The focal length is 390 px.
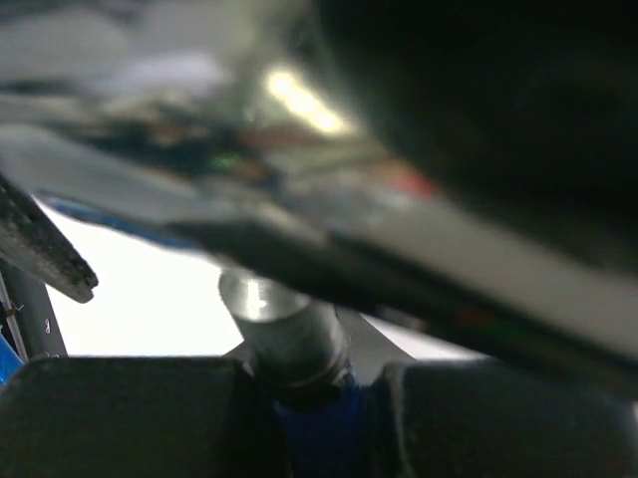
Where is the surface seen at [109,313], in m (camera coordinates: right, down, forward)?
(-0.181, 0.059, 0.329)

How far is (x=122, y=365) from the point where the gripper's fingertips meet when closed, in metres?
0.116

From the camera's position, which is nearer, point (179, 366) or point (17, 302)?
point (179, 366)

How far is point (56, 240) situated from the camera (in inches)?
2.44

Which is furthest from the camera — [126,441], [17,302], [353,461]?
[17,302]

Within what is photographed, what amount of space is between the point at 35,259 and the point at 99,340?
1.032ft

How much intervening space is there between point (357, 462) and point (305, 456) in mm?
22

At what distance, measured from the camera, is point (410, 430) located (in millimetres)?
31

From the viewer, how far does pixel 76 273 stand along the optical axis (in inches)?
2.55

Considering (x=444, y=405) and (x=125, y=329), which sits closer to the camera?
(x=444, y=405)

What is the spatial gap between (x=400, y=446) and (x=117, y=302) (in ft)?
1.152

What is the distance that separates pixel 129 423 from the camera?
0.103ft

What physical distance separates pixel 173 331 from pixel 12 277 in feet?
0.473

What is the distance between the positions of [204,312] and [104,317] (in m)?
0.085

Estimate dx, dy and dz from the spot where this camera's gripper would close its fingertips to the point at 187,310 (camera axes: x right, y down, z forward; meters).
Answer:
(-0.115, 0.039, 0.184)

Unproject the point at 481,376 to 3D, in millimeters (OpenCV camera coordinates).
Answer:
(14, 12, 34)

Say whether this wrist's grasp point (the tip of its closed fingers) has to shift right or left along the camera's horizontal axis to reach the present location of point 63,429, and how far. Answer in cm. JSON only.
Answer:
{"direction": "left", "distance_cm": 2.0}

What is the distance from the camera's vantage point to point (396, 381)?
0.033m

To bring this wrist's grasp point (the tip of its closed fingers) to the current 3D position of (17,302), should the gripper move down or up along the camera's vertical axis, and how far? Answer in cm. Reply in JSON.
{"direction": "down", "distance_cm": 3.1}

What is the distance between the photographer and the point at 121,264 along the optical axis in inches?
12.99

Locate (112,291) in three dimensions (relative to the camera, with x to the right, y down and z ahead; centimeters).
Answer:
(-17.9, 4.1, 32.9)

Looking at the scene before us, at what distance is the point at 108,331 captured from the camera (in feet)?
1.077

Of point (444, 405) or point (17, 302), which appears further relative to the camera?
point (17, 302)

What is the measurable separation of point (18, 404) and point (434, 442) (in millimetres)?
35

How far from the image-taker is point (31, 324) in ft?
1.072

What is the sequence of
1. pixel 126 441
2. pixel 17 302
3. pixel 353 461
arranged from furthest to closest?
pixel 17 302, pixel 353 461, pixel 126 441

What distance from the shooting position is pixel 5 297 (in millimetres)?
327
